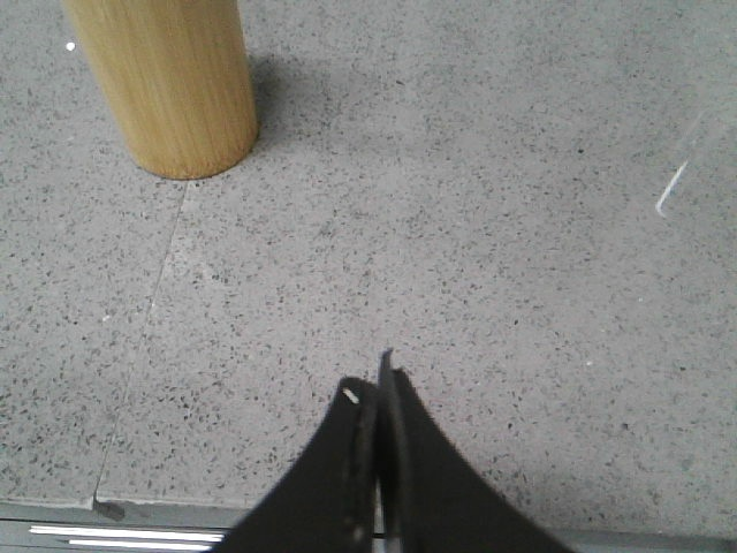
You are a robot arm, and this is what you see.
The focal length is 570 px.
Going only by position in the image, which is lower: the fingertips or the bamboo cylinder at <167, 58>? the fingertips
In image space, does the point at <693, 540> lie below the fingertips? yes
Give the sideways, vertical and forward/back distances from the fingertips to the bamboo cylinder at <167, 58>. 0.096 meters left, 0.067 meters up and 0.184 meters forward
